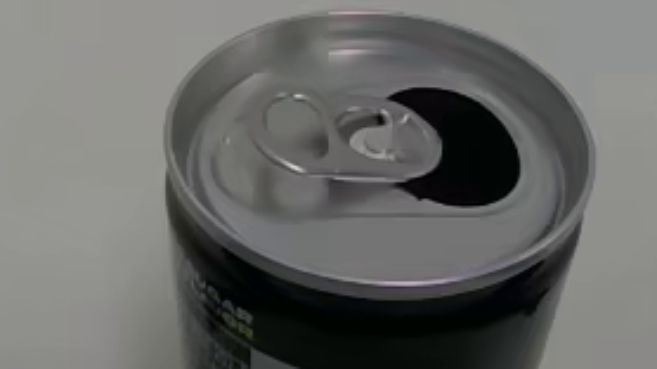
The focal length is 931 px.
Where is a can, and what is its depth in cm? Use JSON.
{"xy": [374, 339], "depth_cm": 10.1}
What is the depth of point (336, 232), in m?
0.105
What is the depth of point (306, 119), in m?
0.119
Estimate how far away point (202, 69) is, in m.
0.119
